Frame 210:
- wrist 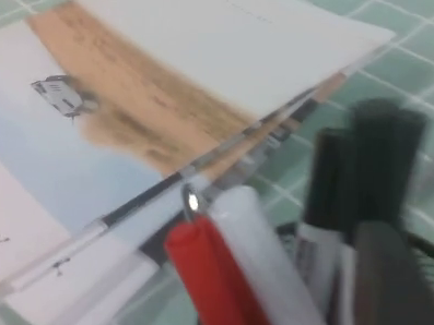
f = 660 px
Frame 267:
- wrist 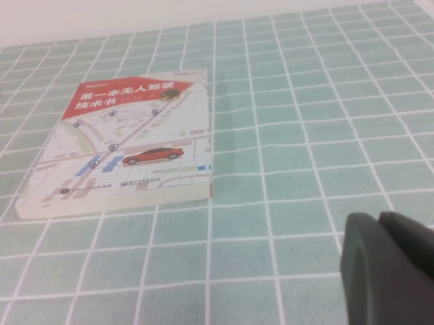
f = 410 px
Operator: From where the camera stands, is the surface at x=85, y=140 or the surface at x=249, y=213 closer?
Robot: the surface at x=249, y=213
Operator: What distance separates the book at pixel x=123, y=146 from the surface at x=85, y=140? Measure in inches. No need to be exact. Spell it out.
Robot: two inches
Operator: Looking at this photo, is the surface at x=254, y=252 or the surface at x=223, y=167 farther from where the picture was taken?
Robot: the surface at x=223, y=167
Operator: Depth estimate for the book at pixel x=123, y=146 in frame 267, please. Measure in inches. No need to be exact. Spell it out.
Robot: seventeen inches
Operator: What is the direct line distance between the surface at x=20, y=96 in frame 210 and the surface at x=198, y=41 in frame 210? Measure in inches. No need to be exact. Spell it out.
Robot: four inches
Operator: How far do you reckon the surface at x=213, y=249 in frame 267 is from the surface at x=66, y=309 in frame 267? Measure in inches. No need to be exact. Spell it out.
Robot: four inches
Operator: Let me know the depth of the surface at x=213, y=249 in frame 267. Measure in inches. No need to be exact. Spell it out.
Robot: thirteen inches
